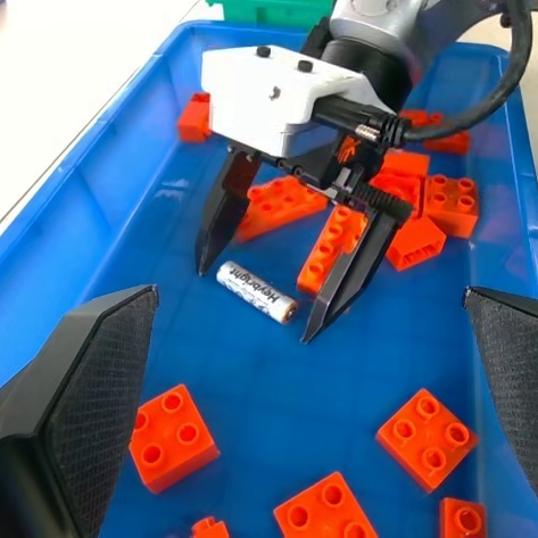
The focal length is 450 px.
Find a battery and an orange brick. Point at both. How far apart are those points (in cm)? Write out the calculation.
Battery: pixel (233, 276), depth ≈ 23.1 cm
Orange brick: pixel (171, 446), depth ≈ 17.4 cm
Difference in the image plane ≈ 6.8 cm
Depth difference = 23.1 − 17.4 = 5.7 cm
Distance = √(difference in the image plane² + depth difference²) = √(6.8² + 5.7²) = 8.9 cm
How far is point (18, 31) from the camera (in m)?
0.454
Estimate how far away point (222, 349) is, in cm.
21.8
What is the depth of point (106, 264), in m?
0.250
